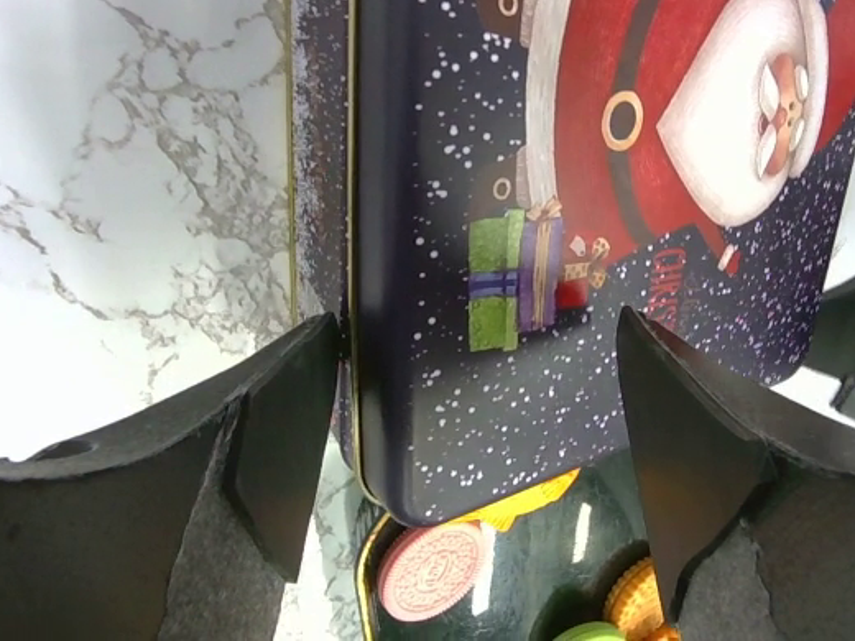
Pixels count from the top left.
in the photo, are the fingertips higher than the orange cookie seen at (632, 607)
yep

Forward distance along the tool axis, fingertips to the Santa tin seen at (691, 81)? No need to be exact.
about 5 cm

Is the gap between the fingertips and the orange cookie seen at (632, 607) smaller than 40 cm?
yep

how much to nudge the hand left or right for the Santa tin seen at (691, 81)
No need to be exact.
5 cm right

